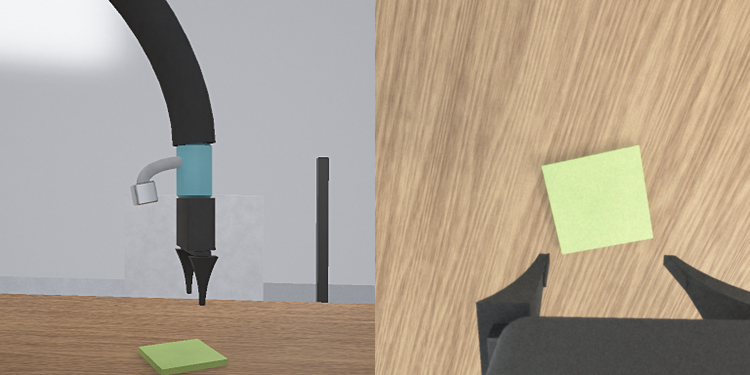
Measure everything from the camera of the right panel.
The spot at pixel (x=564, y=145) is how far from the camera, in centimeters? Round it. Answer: Maybe 18 centimeters.
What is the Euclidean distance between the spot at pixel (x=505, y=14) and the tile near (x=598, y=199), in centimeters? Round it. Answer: Straight line: 16 centimeters.
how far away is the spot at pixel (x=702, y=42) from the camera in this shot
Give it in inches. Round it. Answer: Roughly 6 inches.
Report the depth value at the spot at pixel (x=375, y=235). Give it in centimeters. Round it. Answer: That's 20 centimeters.
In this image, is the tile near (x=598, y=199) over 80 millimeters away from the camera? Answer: yes
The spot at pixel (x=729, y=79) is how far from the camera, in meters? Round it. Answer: Looks like 0.16 meters.
